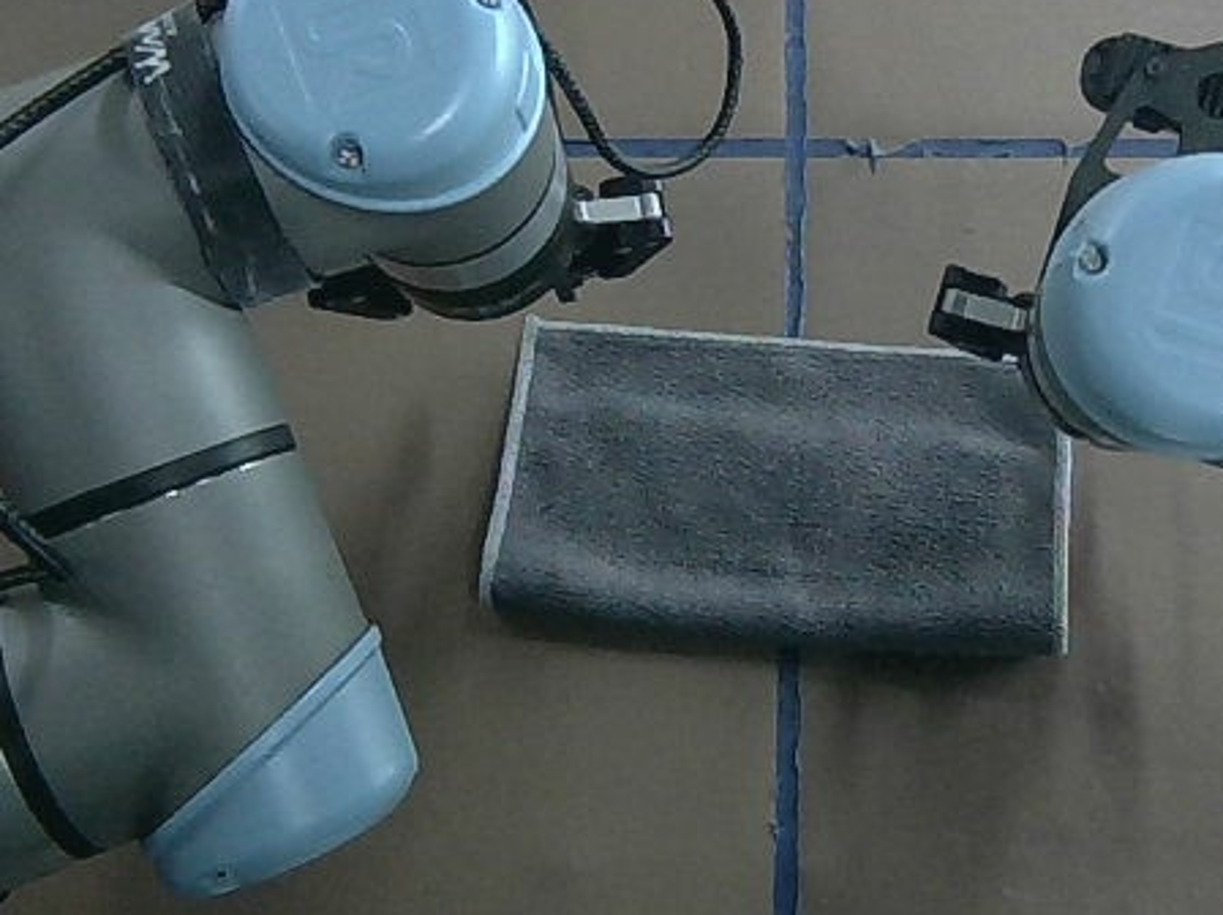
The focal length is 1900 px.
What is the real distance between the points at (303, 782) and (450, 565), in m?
0.332
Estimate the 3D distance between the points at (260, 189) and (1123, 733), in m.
0.455
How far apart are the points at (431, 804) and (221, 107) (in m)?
0.389
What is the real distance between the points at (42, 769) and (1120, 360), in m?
0.290
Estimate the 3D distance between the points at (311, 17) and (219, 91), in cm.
3.6
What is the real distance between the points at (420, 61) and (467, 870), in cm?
42.0
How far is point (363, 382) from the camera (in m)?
0.857
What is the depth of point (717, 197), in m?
0.888
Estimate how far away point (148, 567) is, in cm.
48.7
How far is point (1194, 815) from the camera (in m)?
0.788
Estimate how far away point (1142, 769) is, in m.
0.794
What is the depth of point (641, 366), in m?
0.853
